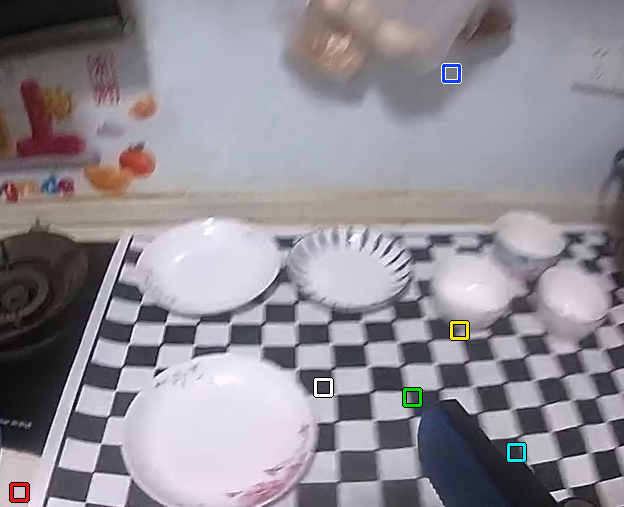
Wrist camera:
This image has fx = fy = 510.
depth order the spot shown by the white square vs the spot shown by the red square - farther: The spot shown by the white square
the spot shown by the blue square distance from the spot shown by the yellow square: 35.6 cm
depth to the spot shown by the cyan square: 50.0 cm
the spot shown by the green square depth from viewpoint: 56.2 cm
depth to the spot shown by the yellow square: 64.3 cm
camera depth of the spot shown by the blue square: 68.4 cm
